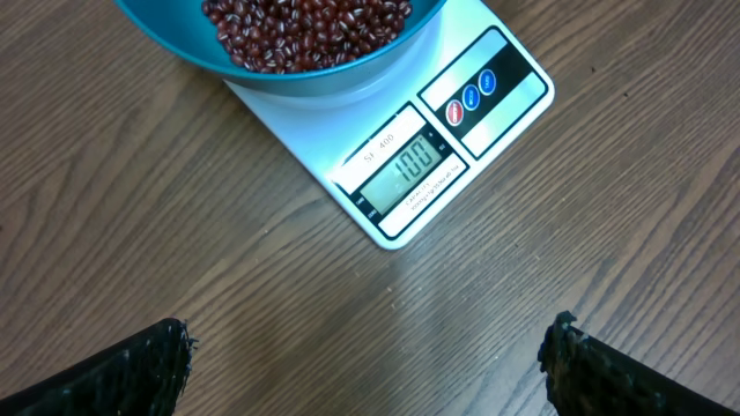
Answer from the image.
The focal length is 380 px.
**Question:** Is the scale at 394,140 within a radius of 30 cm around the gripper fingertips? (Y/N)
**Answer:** Y

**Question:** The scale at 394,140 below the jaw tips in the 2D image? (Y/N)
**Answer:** N

